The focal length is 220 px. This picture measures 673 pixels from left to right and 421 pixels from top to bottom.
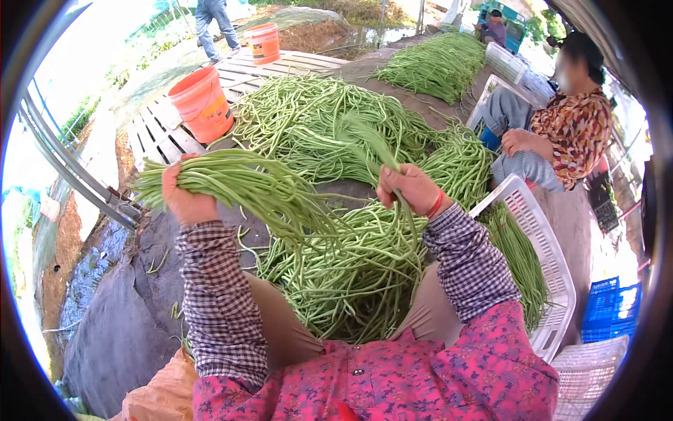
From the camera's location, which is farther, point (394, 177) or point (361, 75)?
point (361, 75)

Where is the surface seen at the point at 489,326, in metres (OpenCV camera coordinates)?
(0.205, 0.152, 0.190)

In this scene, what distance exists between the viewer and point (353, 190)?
2.729ft

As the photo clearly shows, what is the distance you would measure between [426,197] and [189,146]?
1327 millimetres

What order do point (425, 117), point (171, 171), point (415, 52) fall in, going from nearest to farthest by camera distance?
1. point (171, 171)
2. point (425, 117)
3. point (415, 52)

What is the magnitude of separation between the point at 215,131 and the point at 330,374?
1239mm

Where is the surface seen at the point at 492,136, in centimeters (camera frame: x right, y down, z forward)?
(87.5, -38.9, 86.8)

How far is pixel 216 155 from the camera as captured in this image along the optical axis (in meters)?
0.285

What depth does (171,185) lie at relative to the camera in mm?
231

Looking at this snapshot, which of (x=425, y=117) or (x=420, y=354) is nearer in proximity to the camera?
(x=420, y=354)

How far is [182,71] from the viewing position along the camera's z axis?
6.734 feet

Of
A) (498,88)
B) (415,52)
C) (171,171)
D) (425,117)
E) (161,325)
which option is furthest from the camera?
(415,52)

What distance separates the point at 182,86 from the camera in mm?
880

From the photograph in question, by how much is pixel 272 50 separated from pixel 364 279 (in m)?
2.011

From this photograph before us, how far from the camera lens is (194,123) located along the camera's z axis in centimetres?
92.3

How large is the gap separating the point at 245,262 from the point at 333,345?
1.490ft

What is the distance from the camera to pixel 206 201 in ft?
0.855

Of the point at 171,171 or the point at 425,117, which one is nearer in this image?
the point at 171,171

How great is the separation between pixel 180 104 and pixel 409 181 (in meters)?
1.094

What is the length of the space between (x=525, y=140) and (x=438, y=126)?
719mm

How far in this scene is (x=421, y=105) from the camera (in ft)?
3.812

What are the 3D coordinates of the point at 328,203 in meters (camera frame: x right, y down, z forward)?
(-0.007, -0.021, 0.802)

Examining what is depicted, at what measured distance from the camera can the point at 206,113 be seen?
92.8cm
